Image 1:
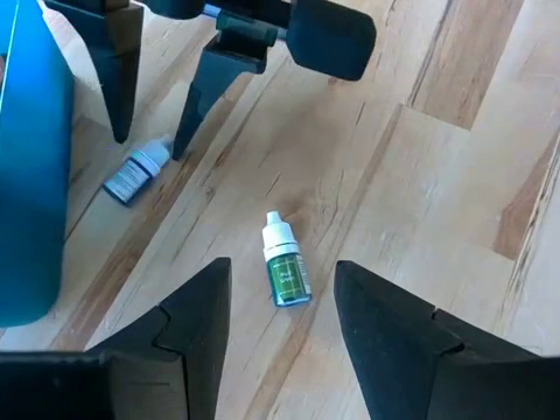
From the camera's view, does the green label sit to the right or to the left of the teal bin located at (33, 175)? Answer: Right
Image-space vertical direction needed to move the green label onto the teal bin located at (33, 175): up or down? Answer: Up
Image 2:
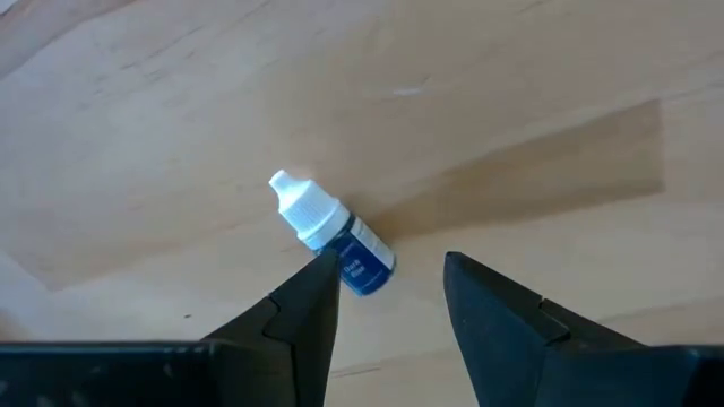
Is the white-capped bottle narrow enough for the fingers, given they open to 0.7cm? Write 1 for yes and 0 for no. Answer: 0
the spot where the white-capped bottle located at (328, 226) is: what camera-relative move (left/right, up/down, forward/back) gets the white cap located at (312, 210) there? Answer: Right 0.5cm, then down 0.5cm, then forward 0.1cm
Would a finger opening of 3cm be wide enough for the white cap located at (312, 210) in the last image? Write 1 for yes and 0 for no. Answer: 1
